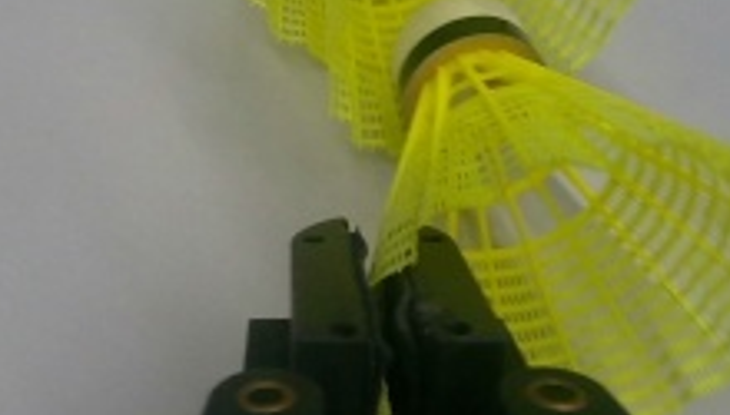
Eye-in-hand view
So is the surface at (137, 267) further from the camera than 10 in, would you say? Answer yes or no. no
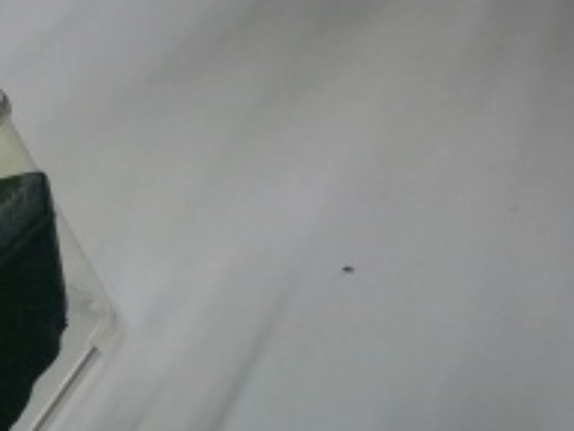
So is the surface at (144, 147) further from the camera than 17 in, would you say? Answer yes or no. no
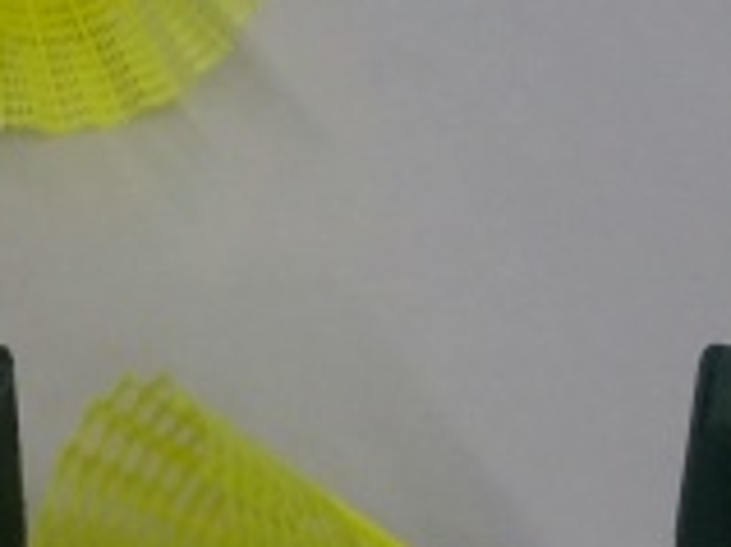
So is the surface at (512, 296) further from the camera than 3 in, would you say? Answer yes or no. yes
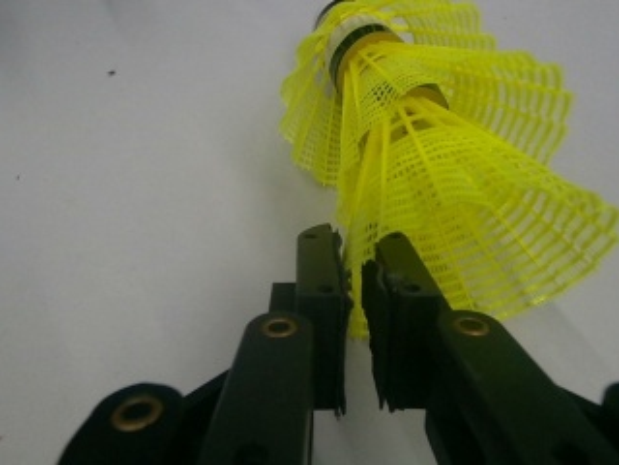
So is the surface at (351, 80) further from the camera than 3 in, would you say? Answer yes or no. yes
